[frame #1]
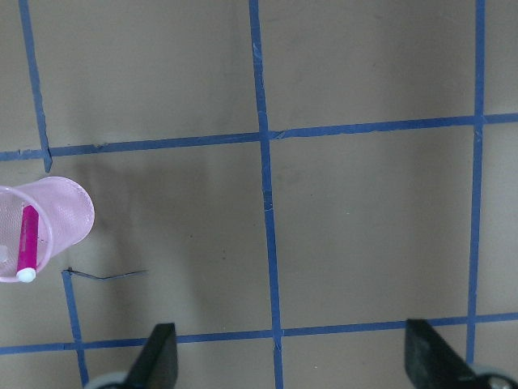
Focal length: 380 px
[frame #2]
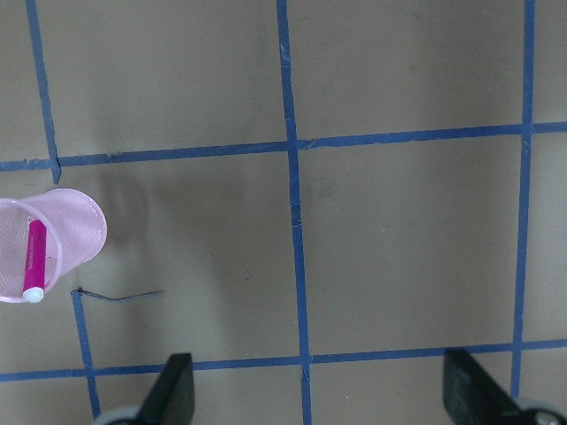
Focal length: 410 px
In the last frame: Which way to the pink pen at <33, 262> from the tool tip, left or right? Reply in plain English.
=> Left, no doubt.
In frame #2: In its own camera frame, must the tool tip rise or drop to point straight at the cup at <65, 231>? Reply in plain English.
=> Up in the wrist-cam view.
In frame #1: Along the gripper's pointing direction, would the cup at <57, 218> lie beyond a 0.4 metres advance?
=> No
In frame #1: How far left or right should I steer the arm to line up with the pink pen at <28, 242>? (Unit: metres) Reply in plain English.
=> Roughly 0.229 metres to the left.
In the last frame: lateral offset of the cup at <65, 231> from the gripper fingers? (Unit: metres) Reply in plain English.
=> I'd say 0.202 metres to the left.
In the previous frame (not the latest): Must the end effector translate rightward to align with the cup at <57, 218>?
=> No
